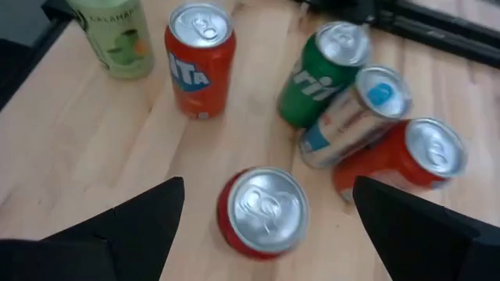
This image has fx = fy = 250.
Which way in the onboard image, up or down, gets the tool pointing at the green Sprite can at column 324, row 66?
up
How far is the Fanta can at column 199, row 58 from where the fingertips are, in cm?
14.7
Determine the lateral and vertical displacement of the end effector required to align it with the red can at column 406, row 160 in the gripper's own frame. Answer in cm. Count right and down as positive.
11.9, 3.0
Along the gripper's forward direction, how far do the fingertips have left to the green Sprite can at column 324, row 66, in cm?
14.6
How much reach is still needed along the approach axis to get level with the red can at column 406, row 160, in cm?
9.2
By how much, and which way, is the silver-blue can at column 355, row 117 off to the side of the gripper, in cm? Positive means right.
8.2
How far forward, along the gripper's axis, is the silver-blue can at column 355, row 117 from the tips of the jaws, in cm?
11.5
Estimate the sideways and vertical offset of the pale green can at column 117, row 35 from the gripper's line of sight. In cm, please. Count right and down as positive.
-14.2, -6.8
